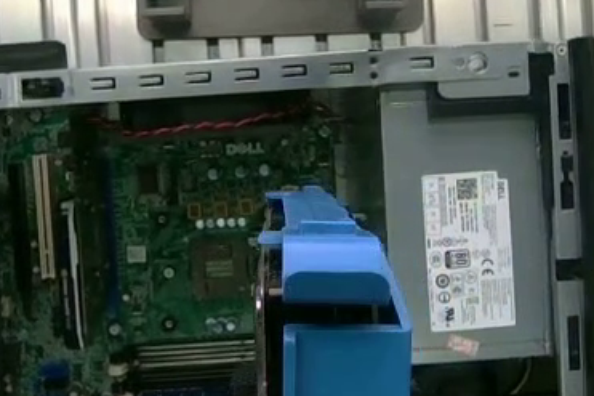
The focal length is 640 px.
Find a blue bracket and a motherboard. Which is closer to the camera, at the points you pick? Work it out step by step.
Blue bracket: pixel (345, 369), depth ≈ 10.4 cm
Motherboard: pixel (127, 230), depth ≈ 45.2 cm
Compare the depths: 10.4 < 45.2
Closer: blue bracket
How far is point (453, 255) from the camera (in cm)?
31.3
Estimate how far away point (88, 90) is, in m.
0.292
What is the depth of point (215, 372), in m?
0.445
